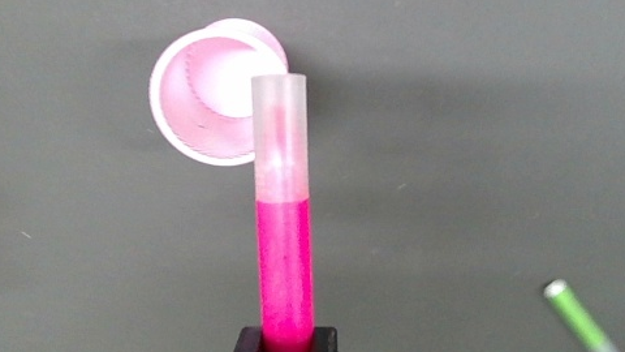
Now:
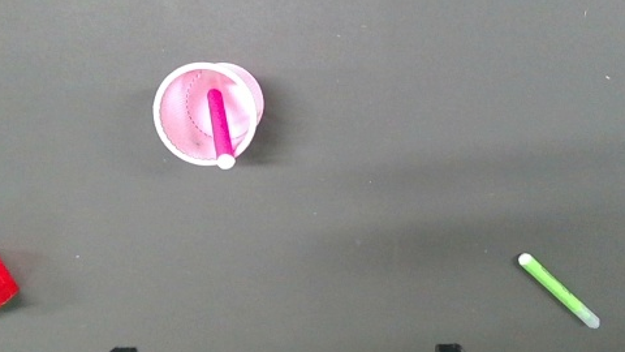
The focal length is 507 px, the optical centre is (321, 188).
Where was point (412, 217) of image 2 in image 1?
[441, 231]
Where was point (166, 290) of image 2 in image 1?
[135, 283]
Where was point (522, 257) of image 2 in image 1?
[553, 286]
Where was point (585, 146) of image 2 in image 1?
out of view
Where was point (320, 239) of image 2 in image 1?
[331, 245]
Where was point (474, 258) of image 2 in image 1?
[500, 283]
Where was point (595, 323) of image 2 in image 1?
out of view
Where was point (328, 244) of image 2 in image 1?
[339, 251]
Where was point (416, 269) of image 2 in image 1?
[433, 288]
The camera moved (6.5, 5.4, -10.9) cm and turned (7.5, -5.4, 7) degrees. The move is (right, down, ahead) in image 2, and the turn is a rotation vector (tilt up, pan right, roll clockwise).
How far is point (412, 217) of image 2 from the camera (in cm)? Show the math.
Match in image 1: (441, 231)
Lens distortion: small
Corrected for the turn = (441, 231) rotated by (-7.5, 5.4, -7) degrees = (504, 282)
Shift in x = 504 - 412 = 92 px
Pixels from centre = 504 - 321 = 183 px
Depth = (focal length * move right - pixels from centre * move ahead) / shift = (507 * 6.5 - 183 * (-10.9)) / 92 = (3295.5 - (-1994.7)) / 92 = 5290.2 / 92 = 57.5 cm
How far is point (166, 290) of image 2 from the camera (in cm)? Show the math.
Match in image 1: (135, 283)
Lens distortion: small
Corrected for the turn = (135, 283) rotated by (-7.5, 5.4, -7) degrees = (199, 369)
Shift in y = 369 - 290 = 79 px
Pixels from centre = 369 - 188 = 181 px
Depth = (focal length * move down - pixels from centre * move ahead) / shift = (507 * 5.4 - 181 * (-10.9)) / 79 = (2737.8 - (-1972.9)) / 79 = 4710.7 / 79 = 59.6 cm
